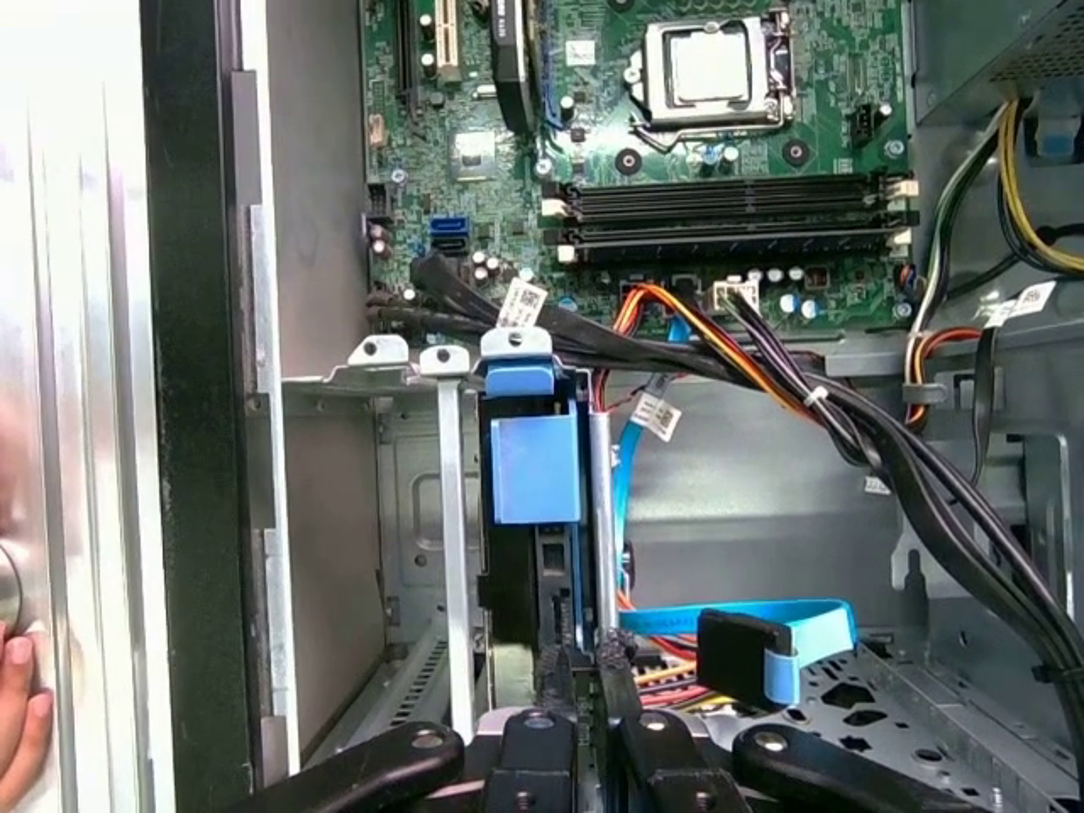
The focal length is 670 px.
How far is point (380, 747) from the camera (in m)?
0.101
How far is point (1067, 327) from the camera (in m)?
0.202
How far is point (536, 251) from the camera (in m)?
0.305
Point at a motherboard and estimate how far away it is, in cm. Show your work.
Location: (581, 148)
Edges: (365, 166), (908, 166)
Span in pixels = 908 - 365 = 543 px
Real span ~ 24.6 cm
Depth = focal length * real span / span in pixels = 670 * 24.6 / 543 = 30.4 cm
